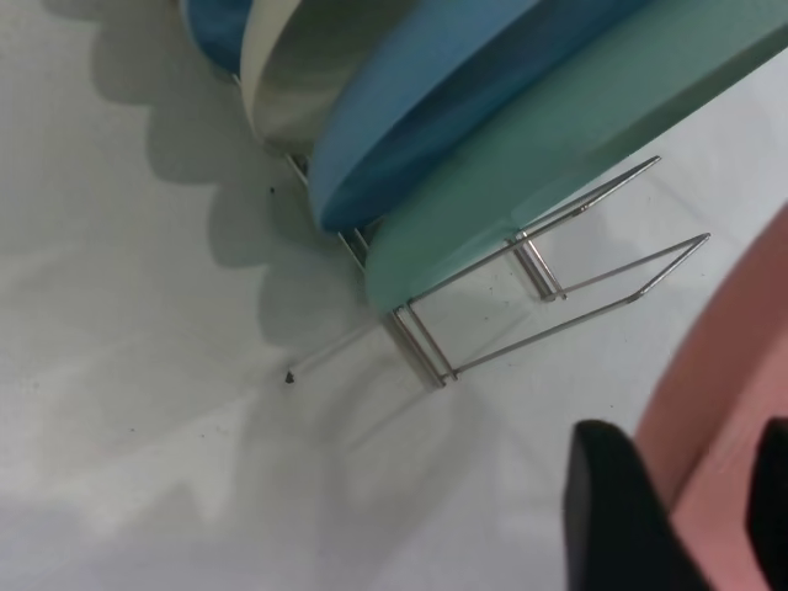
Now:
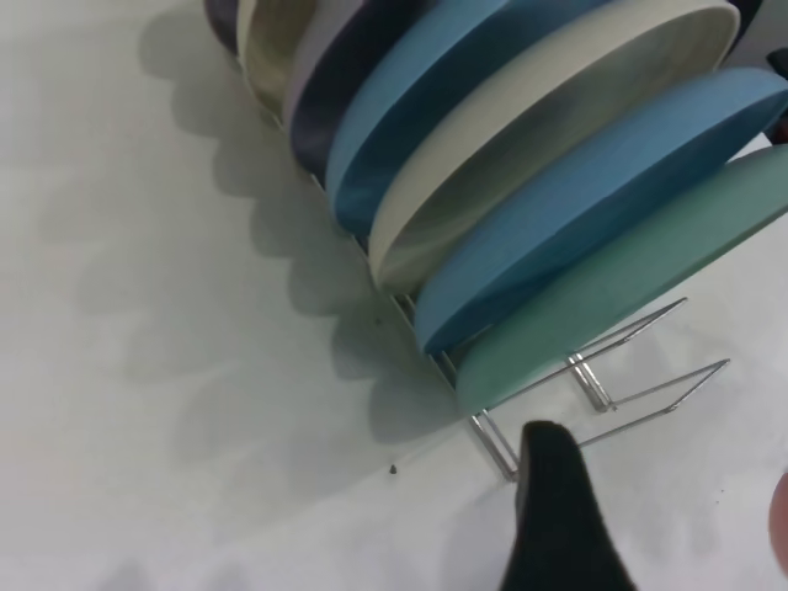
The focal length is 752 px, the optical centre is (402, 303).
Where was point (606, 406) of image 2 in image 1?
[554, 294]
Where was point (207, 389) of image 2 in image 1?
[28, 279]
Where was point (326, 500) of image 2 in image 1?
[200, 418]
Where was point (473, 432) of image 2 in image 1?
[393, 329]
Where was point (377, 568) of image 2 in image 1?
[267, 497]
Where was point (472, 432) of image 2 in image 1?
[391, 328]
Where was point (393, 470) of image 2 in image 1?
[289, 379]
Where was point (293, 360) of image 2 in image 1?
[153, 240]
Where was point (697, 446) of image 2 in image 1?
[659, 338]
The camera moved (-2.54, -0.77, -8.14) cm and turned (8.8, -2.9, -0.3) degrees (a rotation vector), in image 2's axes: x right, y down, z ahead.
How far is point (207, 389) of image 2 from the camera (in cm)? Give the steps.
Match in image 1: (28, 279)
Lens distortion: small
Without the rotation = (28, 279) rotated by (-8.8, 2.9, 0.3) degrees = (72, 392)
Parallax in x = 72 - 207 = -135 px
Pixels from centre = 72 - 402 = -330 px
Depth = (focal length · move right - pixels from centre · move ahead) / parallax = (752 · (-2.54) - (-330) · (-8.14)) / (-135) = (-1910.08 - 2686.2) / (-135) = -4596.28 / (-135) = 34.0 cm
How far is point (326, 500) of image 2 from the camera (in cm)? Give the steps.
Match in image 1: (200, 418)
Lens distortion: small
Without the rotation = (200, 418) rotated by (-8.8, 2.9, 0.3) degrees = (233, 537)
Parallax in x = 233 - 326 = -93 px
Pixels from centre = 233 - 402 = -169 px
Depth = (focal length · move right - pixels from centre · move ahead) / parallax = (752 · (-2.54) - (-169) · (-8.14)) / (-93) = (-1910.08 - 1375.66) / (-93) = -3285.74 / (-93) = 35.3 cm
